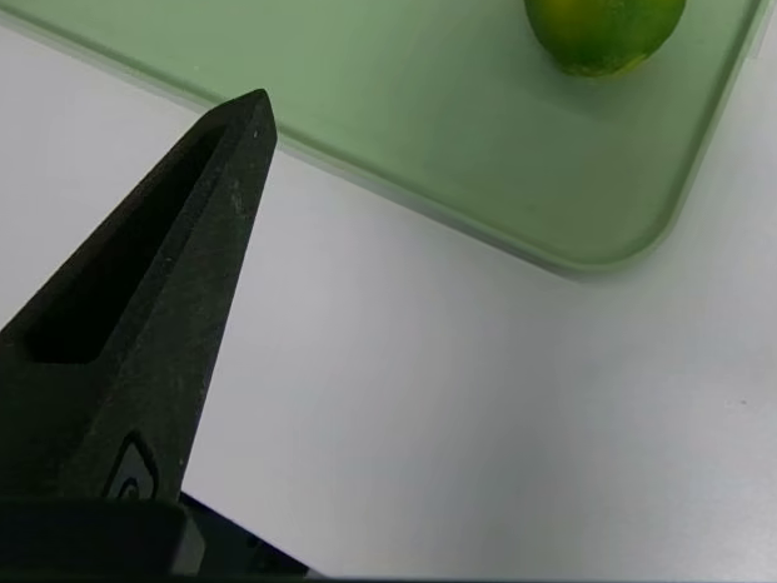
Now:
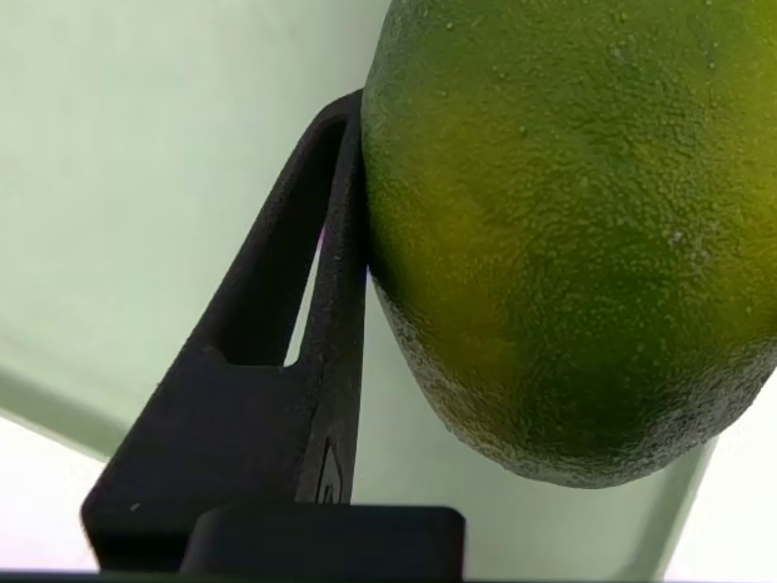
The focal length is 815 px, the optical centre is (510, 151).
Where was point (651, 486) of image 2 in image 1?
[678, 166]
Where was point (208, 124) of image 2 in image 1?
out of view
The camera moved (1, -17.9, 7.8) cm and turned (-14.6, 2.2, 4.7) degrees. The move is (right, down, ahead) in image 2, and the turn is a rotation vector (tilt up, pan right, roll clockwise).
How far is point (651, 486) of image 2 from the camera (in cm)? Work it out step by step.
Match in image 1: (678, 166)
Lens distortion: small
Corrected for the turn = (678, 166) rotated by (14.6, -2.2, -4.7) degrees = (642, -58)
Shift in y = -58 - 486 = -544 px
Pixels from centre = -58 - 151 = -209 px
Depth = (focal length * move down - pixels from centre * move ahead) / shift = (815 * (-17.9) - (-209) * 7.8) / (-544) = (-14588.5 - (-1630.2)) / (-544) = -12958.3 / (-544) = 23.8 cm
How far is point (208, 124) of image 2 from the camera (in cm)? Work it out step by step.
Match in image 1: out of view, so can't triangulate
Depth by eye: about 25.5 cm
